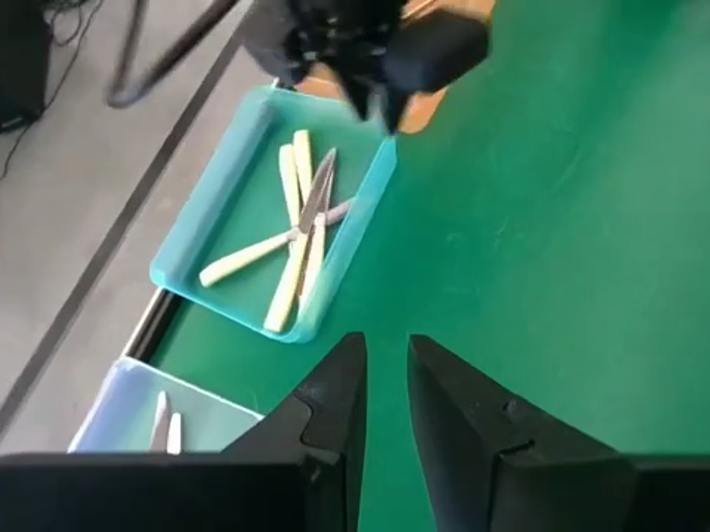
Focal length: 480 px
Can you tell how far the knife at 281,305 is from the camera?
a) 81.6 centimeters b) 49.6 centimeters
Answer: b)
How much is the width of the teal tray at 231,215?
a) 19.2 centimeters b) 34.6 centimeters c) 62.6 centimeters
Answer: a)
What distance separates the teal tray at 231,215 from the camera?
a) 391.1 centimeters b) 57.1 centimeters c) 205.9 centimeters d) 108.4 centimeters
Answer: b)
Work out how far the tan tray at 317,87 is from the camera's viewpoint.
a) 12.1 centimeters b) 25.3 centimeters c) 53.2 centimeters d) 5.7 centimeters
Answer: c)
